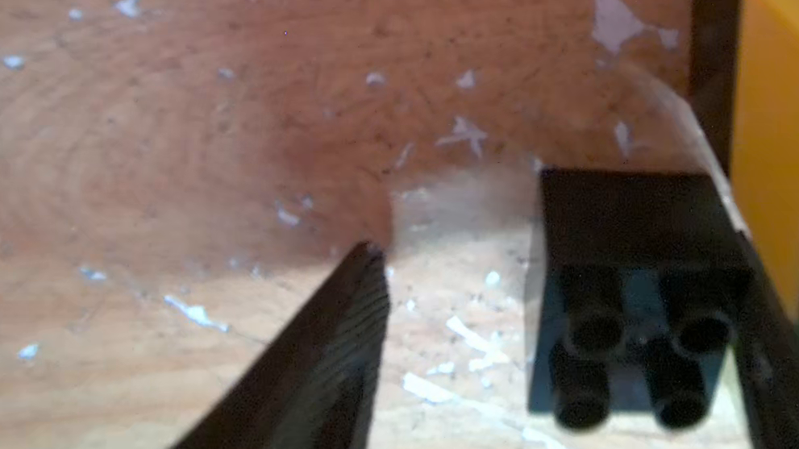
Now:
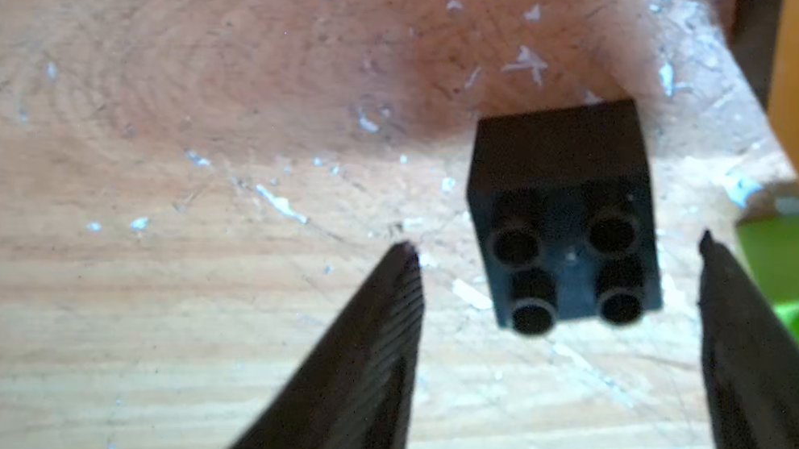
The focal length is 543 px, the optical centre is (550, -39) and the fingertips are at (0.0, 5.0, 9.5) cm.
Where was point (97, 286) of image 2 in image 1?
out of view
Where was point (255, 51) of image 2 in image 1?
[146, 148]
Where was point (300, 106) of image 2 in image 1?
[206, 204]
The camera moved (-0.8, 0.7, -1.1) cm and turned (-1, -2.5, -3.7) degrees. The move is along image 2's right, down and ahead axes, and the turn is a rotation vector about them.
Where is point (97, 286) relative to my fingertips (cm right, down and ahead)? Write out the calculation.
In image 1: out of view, so can't triangulate
Depth by eye ~ 12.4 cm
Right of the camera ~ -10.4 cm
Down from the camera ~ 7.0 cm
From the fingertips = (right, down, depth) - fingertips = (-10.4, 7.0, 12.4) - (0.0, 5.0, 9.5) = (-10.4, 2.0, 2.9) cm
Is that point where the fingertips would close? no
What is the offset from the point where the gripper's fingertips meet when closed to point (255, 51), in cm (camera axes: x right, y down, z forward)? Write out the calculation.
In image 1: (146, 148)
Lens distortion: small
Corrected for the turn = (146, 148) rotated by (1, 2.5, 3.7) degrees = (173, 107)
Shift in x = 173 - 255 = -82 px
Pixels from centre = 173 - 550 = -377 px
Depth = (focal length * move right - pixels from centre * move ahead) / shift = (543 * (-0.8) - (-377) * (-1.1)) / (-82) = (-434.4 - 414.7) / (-82) = -849.1 / (-82) = 10.4 cm
Right of the camera = (x - centre x) * depth / focal length = (255 - 550) * 10.4 / 543 = -5.7 cm
Down from the camera = (y - centre y) * depth / focal length = (51 - (-39)) * 10.4 / 543 = 1.7 cm
From the fingertips = (right, down, depth) - fingertips = (-5.7, 1.7, 10.4) - (0.0, 5.0, 9.5) = (-5.7, -3.3, 0.9) cm
Is that point where the fingertips would close? no
